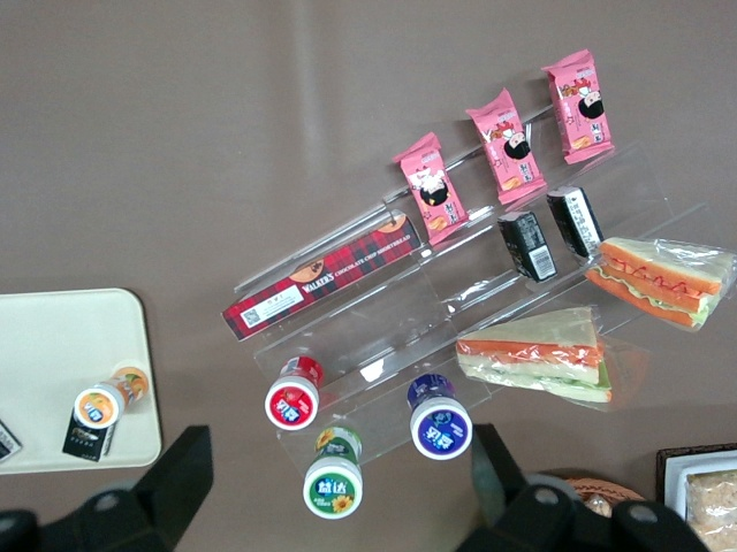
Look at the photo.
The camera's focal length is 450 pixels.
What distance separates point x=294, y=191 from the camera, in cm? 59.3cm.
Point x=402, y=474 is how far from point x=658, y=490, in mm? 384mm.
